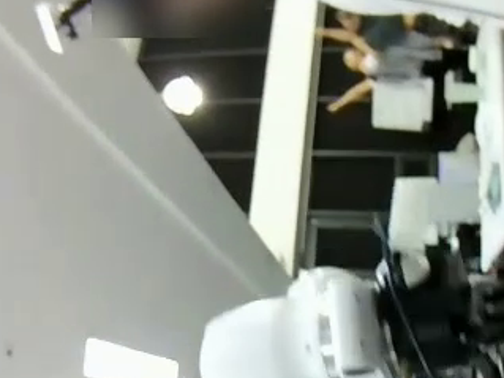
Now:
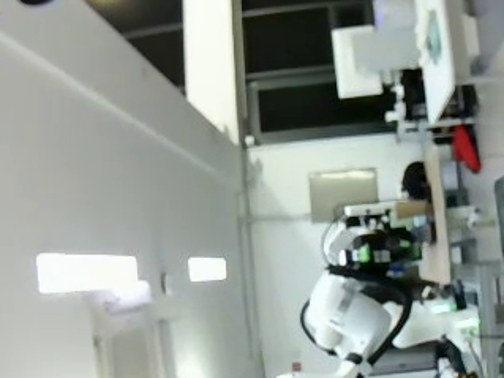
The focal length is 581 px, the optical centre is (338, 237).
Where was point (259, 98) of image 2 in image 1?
[318, 235]
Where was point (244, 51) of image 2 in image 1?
[309, 188]
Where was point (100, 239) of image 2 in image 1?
[147, 338]
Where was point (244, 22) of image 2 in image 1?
[313, 161]
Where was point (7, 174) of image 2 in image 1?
[72, 254]
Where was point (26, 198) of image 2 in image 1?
[86, 281]
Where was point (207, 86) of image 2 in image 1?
[270, 215]
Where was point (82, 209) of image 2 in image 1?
[136, 305]
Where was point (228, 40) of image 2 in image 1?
[296, 174]
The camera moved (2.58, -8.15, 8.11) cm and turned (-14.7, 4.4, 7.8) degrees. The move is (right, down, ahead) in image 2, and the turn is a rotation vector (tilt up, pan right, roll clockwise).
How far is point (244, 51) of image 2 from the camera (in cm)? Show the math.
Same point in image 1: (309, 188)
Lens distortion: too large to triangulate
Estimated depth ~ 574.6 cm
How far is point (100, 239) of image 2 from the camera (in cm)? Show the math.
Same point in image 1: (147, 338)
Lens distortion: too large to triangulate
Estimated depth ~ 282.4 cm
